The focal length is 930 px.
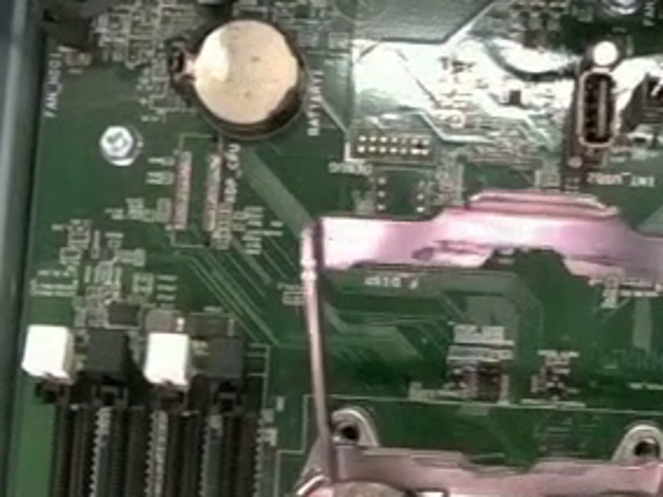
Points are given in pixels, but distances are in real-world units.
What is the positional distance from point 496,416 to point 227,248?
60mm

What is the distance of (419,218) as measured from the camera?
0.176m

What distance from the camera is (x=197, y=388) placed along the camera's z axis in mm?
169

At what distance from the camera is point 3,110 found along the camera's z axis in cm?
18.1

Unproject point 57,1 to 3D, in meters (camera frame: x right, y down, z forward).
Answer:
(-0.048, -0.043, 0.174)

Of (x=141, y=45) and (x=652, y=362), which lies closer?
(x=652, y=362)

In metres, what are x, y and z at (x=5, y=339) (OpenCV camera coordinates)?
(-0.060, 0.017, 0.180)

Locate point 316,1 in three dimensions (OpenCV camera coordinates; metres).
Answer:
(-0.002, -0.048, 0.185)

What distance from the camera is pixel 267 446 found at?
6.84 inches

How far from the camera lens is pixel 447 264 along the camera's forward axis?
175 mm

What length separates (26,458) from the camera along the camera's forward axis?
177mm

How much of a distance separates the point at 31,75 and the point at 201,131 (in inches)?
1.32

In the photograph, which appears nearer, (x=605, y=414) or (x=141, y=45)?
(x=605, y=414)

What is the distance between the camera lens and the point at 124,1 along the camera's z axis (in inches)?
7.45

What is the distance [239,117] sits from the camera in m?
0.177

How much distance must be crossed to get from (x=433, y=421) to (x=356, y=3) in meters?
0.082

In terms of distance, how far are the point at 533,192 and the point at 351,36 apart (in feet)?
0.152

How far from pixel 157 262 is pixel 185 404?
0.093ft

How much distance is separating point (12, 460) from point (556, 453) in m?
0.101

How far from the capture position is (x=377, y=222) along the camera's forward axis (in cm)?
17.7
